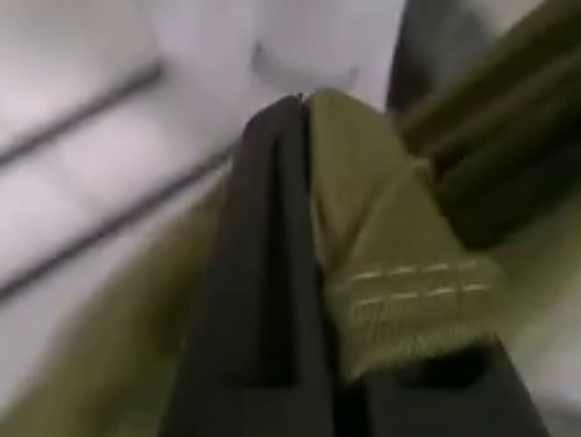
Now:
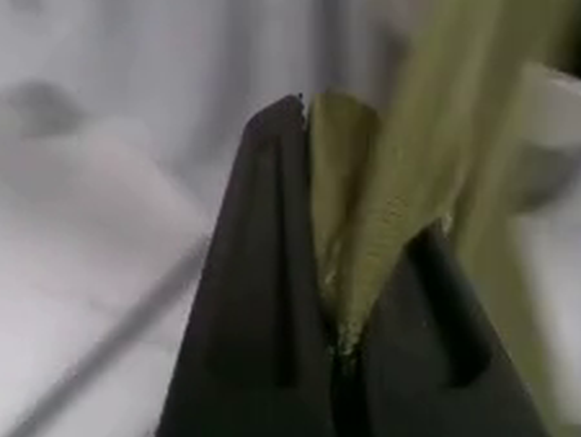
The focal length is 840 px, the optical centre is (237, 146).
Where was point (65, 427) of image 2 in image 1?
out of view
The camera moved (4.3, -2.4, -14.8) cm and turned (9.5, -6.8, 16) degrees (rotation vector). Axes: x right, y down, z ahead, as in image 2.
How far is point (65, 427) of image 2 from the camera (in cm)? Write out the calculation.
In image 1: out of view, so can't triangulate
Estimated depth ~ 109.2 cm
